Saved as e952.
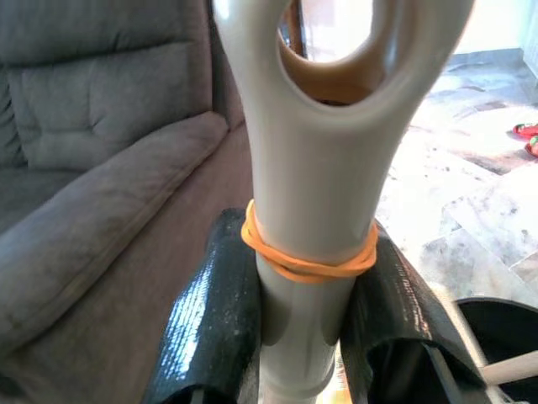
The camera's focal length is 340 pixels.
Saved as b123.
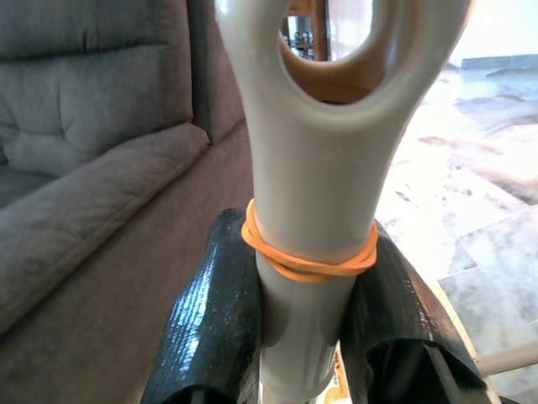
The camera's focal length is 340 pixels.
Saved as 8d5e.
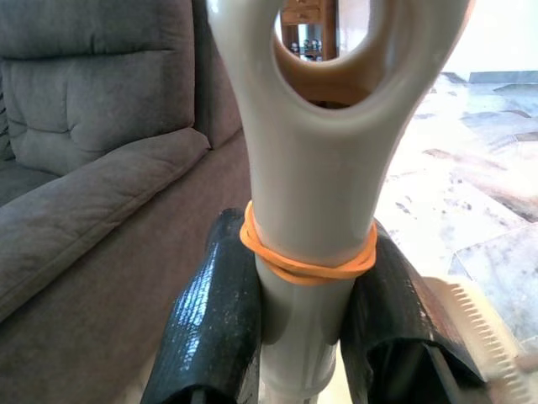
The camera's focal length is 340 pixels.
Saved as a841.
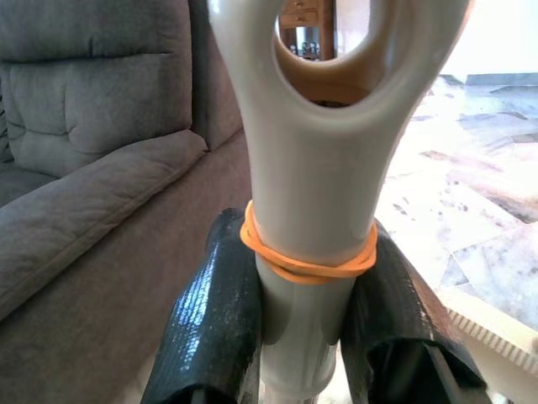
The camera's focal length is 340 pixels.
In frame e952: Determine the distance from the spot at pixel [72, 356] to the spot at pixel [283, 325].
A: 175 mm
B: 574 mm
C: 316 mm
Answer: B
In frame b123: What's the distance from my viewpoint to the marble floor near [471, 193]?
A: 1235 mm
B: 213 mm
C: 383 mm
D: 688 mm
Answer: A
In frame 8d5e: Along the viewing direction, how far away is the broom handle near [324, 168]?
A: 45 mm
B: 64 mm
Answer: B
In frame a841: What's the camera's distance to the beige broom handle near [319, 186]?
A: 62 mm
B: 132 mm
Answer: A
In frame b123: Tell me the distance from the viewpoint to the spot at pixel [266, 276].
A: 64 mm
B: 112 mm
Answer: A
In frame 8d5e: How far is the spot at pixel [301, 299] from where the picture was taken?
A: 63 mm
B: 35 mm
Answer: A
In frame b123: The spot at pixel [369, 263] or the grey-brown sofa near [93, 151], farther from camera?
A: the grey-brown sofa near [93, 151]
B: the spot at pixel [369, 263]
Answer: A
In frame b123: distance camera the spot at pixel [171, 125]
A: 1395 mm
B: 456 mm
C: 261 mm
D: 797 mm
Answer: D
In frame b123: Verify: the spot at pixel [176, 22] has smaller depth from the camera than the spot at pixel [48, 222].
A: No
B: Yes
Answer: A
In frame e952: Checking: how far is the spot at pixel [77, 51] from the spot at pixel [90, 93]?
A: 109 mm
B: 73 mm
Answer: A
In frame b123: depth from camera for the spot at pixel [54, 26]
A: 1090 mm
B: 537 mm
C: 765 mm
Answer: C
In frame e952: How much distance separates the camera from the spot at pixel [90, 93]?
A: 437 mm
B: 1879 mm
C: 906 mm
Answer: C
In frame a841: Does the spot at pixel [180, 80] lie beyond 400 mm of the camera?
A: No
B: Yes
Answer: B
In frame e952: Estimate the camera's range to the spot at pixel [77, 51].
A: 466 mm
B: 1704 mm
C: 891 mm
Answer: C
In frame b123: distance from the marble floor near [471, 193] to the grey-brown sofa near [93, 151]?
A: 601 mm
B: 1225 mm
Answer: B
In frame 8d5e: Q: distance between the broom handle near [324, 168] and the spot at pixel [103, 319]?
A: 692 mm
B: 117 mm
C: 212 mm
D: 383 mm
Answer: A
